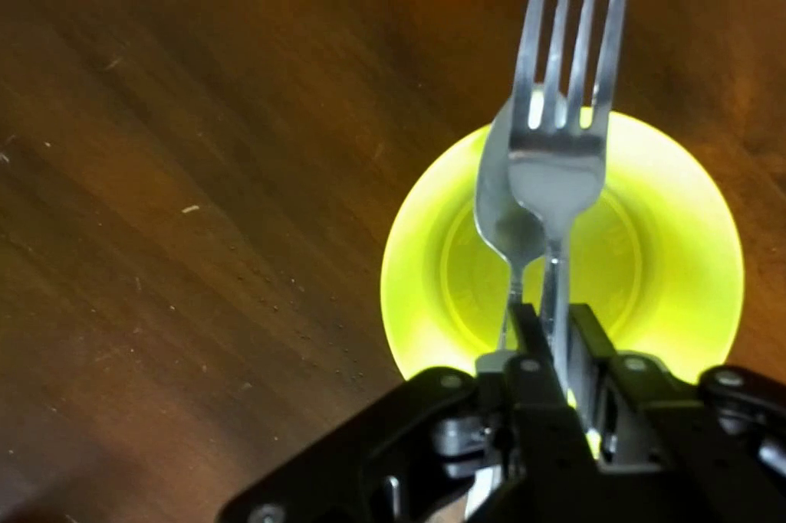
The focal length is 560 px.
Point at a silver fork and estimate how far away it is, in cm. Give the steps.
Position in the image: (557, 155)
Edge pixels: (510, 184), (598, 195)
Span in the image = √((598 - 510)² + (195 - 184)²) = 89 px
Actual span ≈ 2.5 cm
Distance from the camera = focal length · actual span / span in the image = 560 · 2.5 / 89 = 15.7 cm
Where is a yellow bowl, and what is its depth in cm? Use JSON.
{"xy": [656, 274], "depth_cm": 22.8}
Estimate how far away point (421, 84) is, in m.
0.22
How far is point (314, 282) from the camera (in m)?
0.24
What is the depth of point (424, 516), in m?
0.11
